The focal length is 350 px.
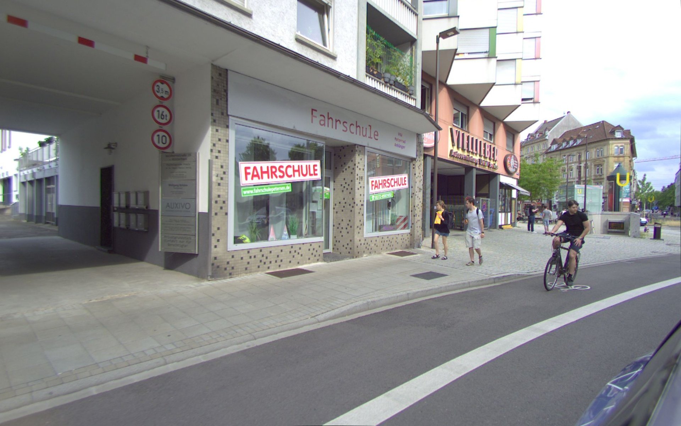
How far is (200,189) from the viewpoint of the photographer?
6.25m

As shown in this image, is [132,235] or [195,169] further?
[132,235]

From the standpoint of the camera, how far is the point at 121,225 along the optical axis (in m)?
9.04

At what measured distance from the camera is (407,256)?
32.5ft

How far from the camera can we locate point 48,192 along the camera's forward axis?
65.4 feet

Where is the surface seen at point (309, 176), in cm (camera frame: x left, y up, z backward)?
(63, 74, -823)

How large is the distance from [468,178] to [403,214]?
9689 mm

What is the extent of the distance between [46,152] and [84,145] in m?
11.1

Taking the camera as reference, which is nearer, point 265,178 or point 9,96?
point 265,178

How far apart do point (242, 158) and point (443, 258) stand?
603 cm

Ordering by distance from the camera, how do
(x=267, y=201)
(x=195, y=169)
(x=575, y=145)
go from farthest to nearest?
1. (x=575, y=145)
2. (x=267, y=201)
3. (x=195, y=169)

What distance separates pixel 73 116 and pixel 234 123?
7.75 meters

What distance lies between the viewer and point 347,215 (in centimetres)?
960

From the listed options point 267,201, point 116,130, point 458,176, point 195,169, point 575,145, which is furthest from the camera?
point 575,145

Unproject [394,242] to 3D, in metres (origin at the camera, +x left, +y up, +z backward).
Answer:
(-1.84, -1.01, -11.01)

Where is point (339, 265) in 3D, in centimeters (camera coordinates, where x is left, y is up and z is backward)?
(-8, -125, -814)

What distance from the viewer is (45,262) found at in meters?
7.75

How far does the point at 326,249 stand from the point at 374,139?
3.24 meters

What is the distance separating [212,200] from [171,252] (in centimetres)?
190

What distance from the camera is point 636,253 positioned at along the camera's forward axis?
44.2 ft

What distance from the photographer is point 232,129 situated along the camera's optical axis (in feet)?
24.8

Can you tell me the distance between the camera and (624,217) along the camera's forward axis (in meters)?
27.2

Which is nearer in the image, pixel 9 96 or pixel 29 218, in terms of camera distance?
pixel 9 96
